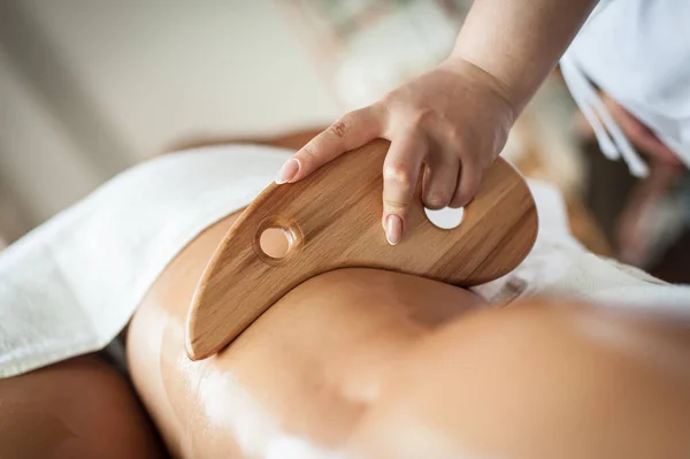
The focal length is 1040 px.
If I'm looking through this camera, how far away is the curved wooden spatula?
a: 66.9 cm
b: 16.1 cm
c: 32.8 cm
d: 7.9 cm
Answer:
a
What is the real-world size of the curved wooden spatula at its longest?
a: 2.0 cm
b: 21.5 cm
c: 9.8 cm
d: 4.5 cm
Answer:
b
